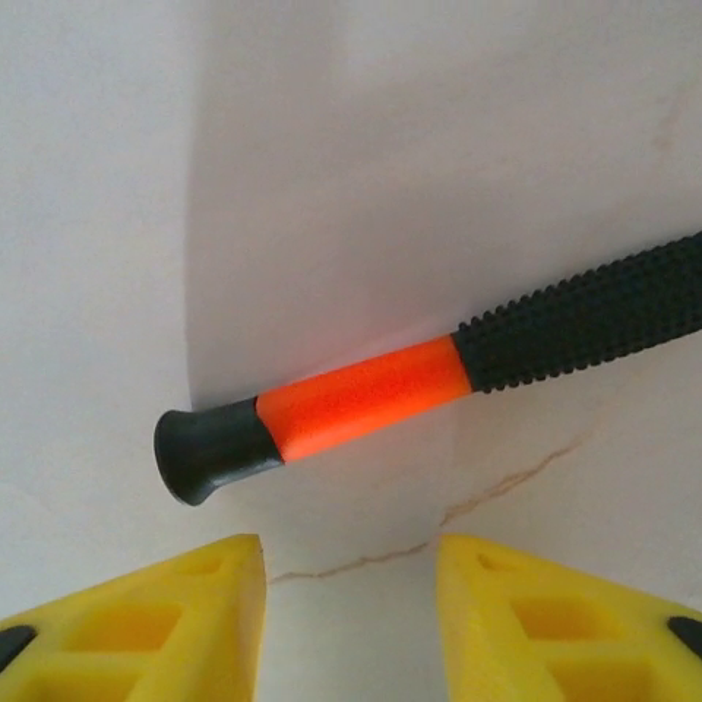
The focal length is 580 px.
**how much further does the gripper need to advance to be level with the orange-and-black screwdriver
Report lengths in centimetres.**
0.9 centimetres

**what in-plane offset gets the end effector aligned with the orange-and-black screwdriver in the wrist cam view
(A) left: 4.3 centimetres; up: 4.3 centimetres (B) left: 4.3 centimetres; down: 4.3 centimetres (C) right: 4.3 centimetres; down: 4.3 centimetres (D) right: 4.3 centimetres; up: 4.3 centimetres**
(D)

